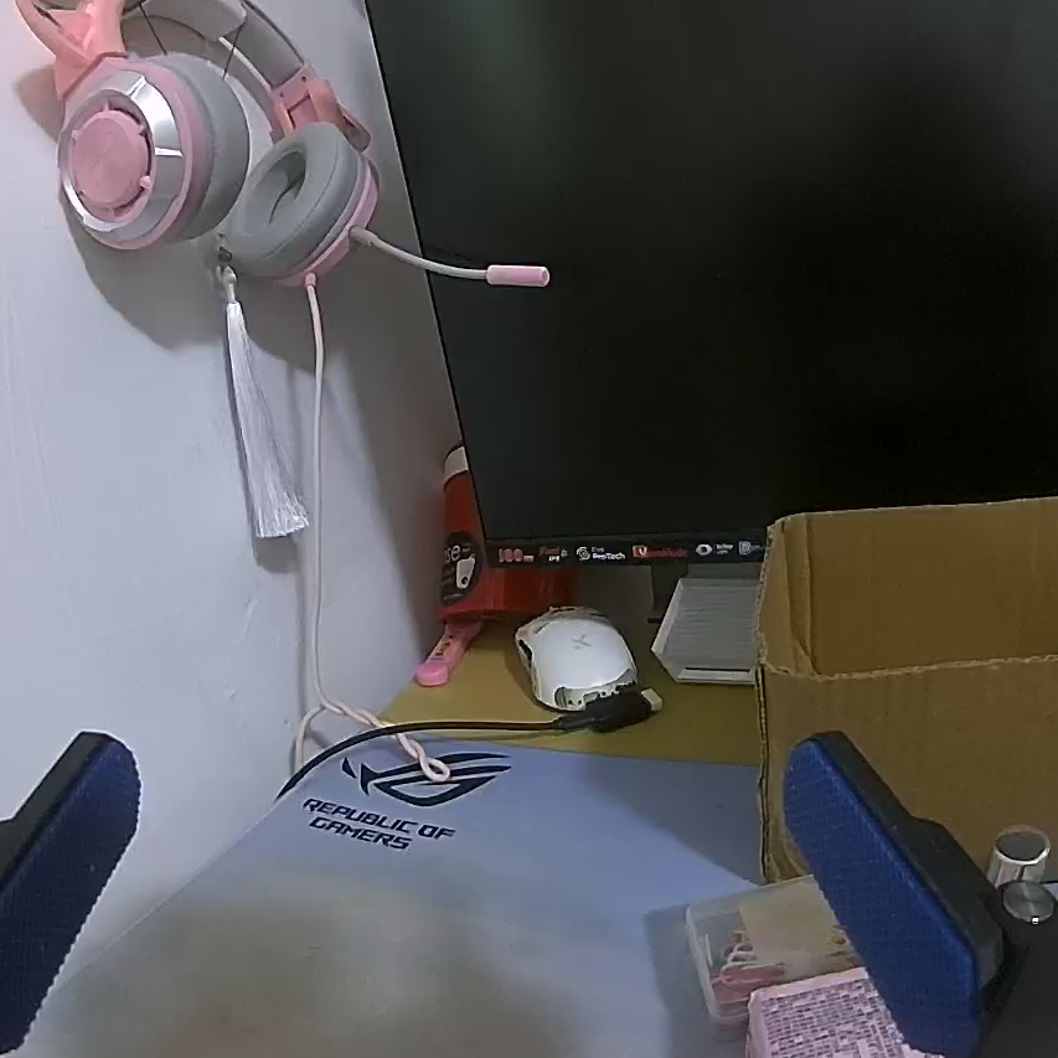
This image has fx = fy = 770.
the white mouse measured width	2.4 inches
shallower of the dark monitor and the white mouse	The dark monitor
